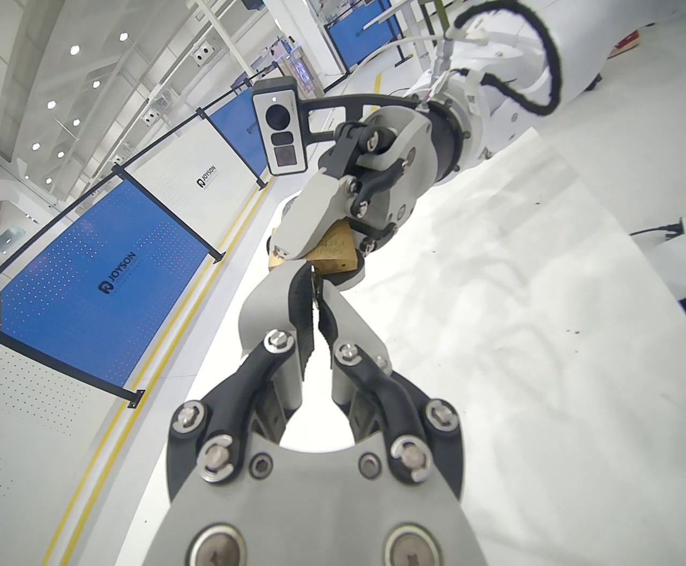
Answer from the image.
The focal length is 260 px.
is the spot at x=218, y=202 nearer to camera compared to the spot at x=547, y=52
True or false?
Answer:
false
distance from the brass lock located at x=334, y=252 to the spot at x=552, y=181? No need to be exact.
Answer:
33 cm
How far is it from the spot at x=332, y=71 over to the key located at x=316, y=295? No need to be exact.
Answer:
631 cm
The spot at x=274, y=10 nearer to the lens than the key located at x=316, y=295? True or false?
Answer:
false
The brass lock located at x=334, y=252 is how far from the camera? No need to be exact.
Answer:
13 cm
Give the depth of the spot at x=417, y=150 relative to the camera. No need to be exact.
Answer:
15 cm
